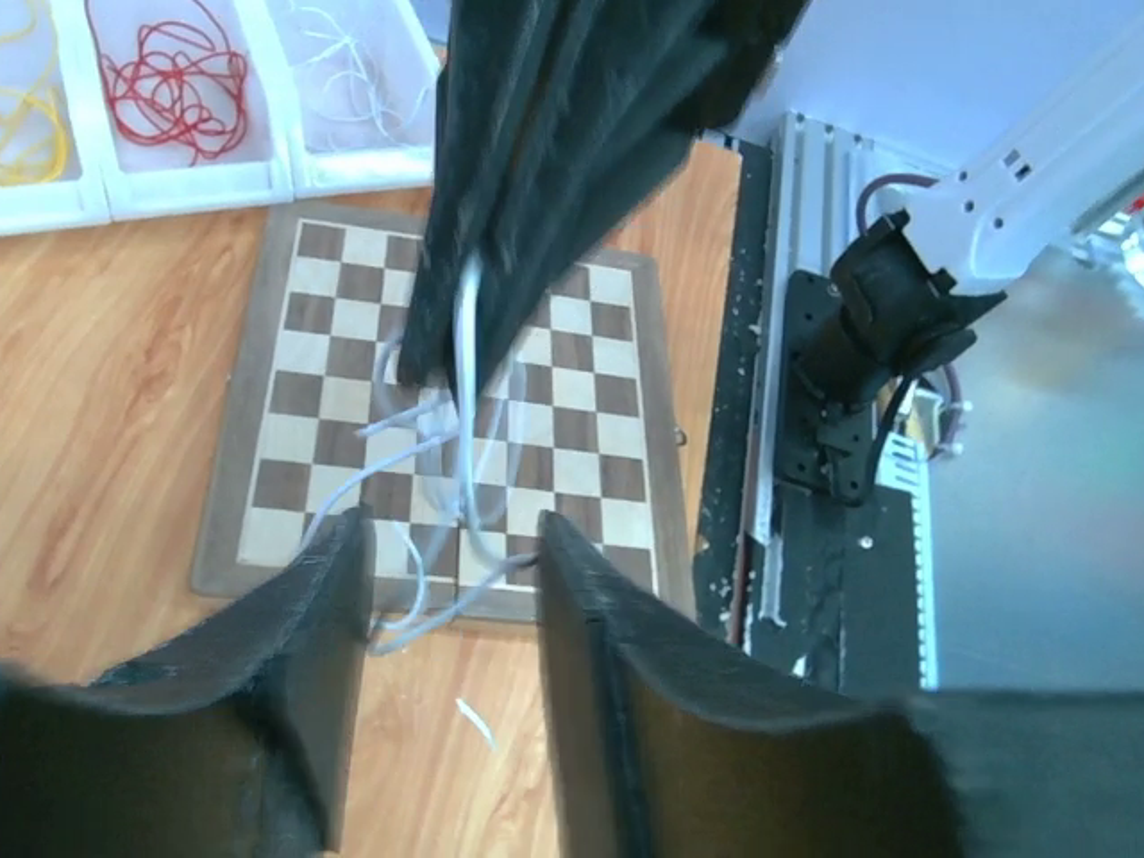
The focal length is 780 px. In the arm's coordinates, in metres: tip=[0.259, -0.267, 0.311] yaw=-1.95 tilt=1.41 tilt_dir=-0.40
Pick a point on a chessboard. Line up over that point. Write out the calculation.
Chessboard: pixel (588, 433)
Going straight down, the gripper lands at: (376, 750)
Gap right in the picture ≈ 0.124 m
Gap up in the picture ≈ 0.191 m
Picture right, in the arm's axes = (cos(yaw), sin(yaw)) = (cos(-1.95), sin(-1.95)) = (-0.370, -0.929)
Picture up, in the arm's axes = (-sin(yaw), cos(yaw)) = (0.929, -0.370)
Move = gap right × picture right + gap up × picture up = 0.124 × (-0.370, -0.929) + 0.191 × (0.929, -0.370) = (0.132, -0.186) m
New position = tip + move = (0.259, -0.267) + (0.132, -0.186) = (0.391, -0.453) m
Length of the move = √(0.132² + (-0.186)²) = 0.228 m
Lined up to begin with (within 0.02 m)? 0.228 ≥ 0.02, so no
